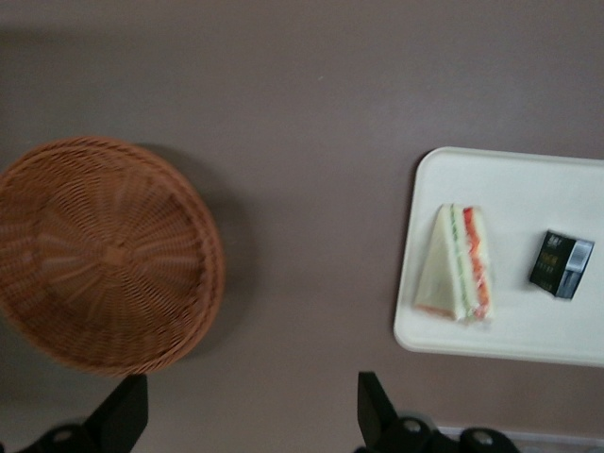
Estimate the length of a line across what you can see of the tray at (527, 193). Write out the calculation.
True span ≈ 27.1 cm
Edge pixels: (498, 356), (514, 153)
Span in the image = sqrt((514 - 498)^2 + (356 - 153)^2) = 204 px
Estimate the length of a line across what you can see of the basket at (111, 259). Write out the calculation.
True span ≈ 28.7 cm
Edge pixels: (112, 139), (112, 375)
Span in the image = 375 - 139 = 236 px
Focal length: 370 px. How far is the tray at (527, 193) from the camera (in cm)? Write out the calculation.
Distance = focal length * true span / span in the image = 370 * 27.1 / 204 = 49.2 cm
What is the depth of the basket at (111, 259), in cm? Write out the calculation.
Distance = focal length * true span / span in the image = 370 * 28.7 / 236 = 45.0 cm
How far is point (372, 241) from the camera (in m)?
0.471
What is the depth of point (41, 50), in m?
0.433
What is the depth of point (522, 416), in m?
0.515
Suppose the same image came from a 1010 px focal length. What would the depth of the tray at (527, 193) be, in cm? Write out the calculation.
Distance = focal length * true span / span in the image = 1010 * 27.1 / 204 = 134.2 cm
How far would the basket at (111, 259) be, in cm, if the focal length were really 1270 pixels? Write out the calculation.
Distance = focal length * true span / span in the image = 1270 * 28.7 / 236 = 154.4 cm
